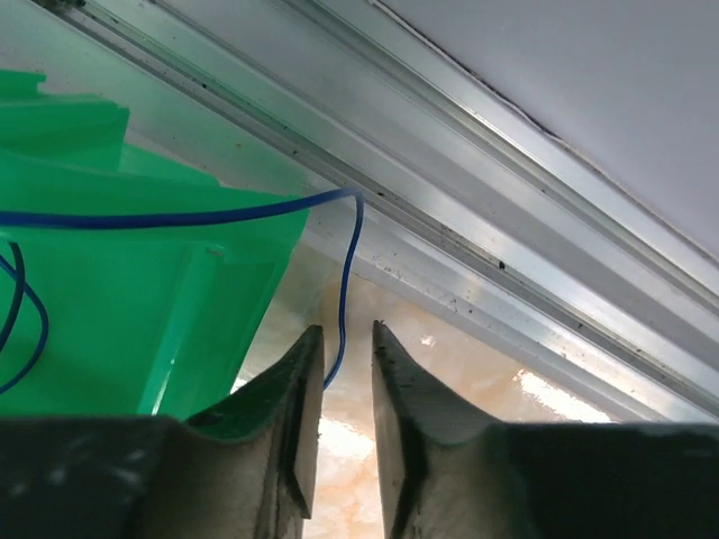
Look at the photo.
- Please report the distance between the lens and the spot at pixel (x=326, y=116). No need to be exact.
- 134 millimetres, roughly.
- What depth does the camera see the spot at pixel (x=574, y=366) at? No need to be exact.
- 170 millimetres, roughly.
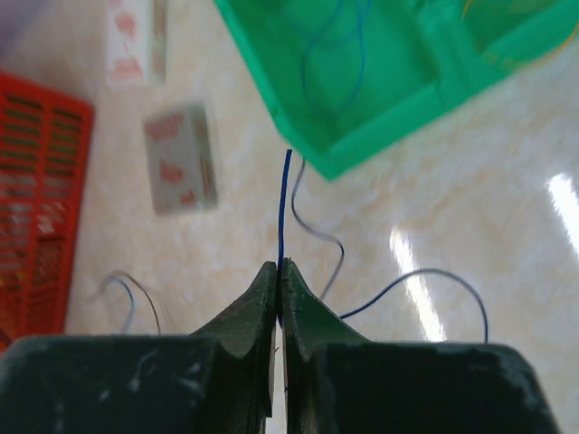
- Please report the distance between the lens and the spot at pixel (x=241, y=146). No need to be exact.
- 367 millimetres, roughly.
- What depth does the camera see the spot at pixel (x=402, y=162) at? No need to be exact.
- 294 millimetres, roughly.
